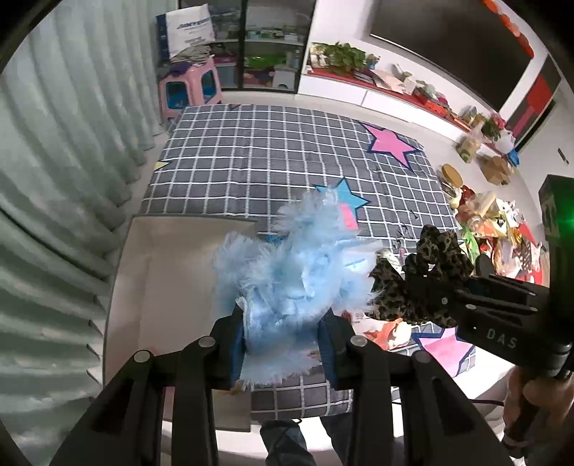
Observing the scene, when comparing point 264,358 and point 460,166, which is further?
point 460,166

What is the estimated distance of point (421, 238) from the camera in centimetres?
16.3

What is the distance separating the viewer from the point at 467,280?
0.129 meters

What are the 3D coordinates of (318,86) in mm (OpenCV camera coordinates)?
(280, -1244, 1396)

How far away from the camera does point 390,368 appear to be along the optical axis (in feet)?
0.214

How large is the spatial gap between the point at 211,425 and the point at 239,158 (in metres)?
0.503

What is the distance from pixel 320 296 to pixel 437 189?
2.131ft

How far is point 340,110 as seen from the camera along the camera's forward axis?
5.006 feet

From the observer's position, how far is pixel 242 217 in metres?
0.413

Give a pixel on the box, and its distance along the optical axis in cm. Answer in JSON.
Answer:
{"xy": [172, 272], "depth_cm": 34.6}

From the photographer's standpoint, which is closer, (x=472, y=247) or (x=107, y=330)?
(x=107, y=330)

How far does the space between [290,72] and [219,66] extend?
1.806ft

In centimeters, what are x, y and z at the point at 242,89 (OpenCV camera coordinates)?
(-32.0, -125.4, 144.2)

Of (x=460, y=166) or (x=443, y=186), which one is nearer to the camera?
(x=443, y=186)

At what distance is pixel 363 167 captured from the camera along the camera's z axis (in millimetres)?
517

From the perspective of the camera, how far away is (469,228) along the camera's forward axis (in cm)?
61.7

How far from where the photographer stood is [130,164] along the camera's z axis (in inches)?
37.12

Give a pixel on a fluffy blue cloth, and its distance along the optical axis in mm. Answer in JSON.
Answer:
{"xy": [287, 280], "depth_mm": 92}

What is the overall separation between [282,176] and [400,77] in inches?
77.29
